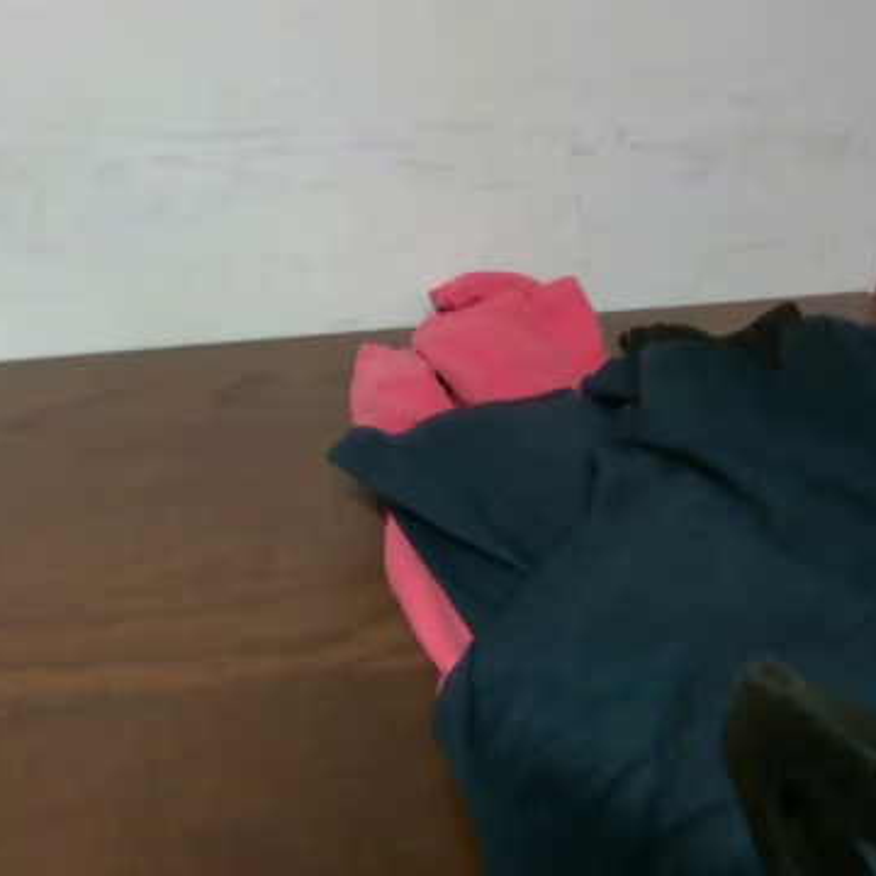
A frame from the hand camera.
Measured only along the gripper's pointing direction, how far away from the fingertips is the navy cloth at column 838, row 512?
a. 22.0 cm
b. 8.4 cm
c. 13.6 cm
a
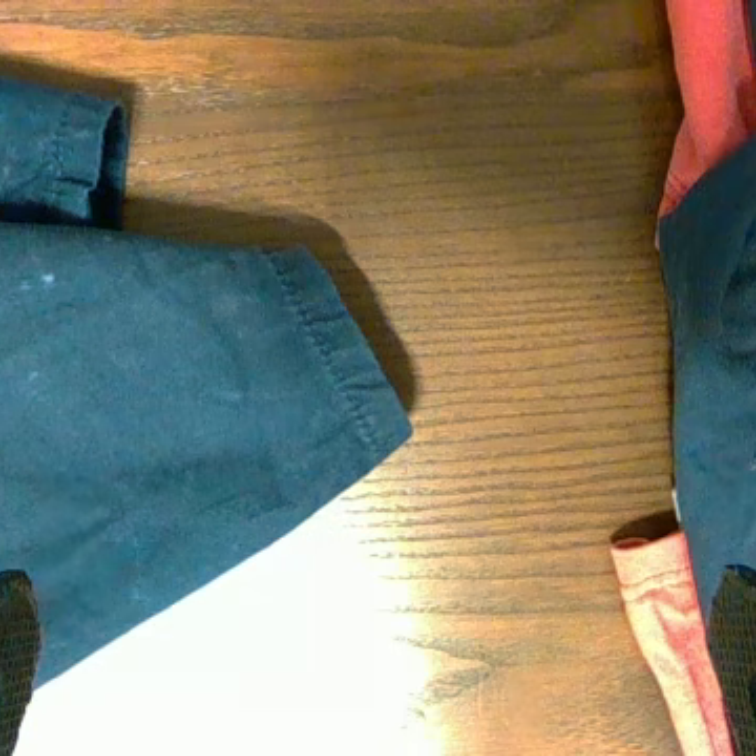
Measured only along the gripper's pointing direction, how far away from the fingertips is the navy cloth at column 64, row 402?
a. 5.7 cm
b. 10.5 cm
b
